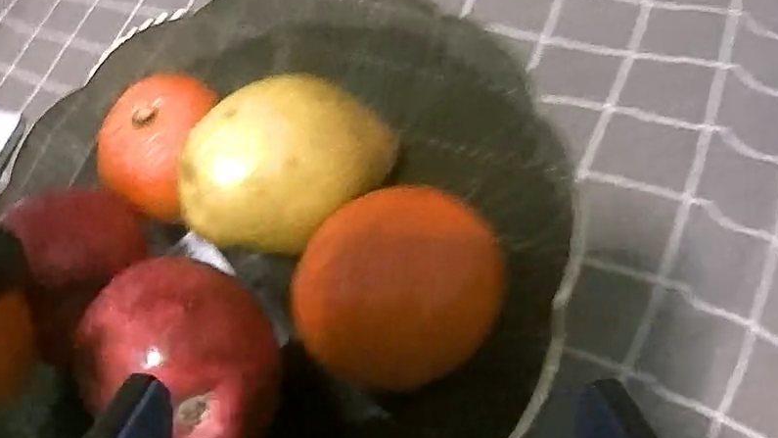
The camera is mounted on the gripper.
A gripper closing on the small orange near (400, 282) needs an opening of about 0.06 meters.
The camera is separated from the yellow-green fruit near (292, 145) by 0.19 meters.
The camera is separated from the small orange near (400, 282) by 0.16 meters.
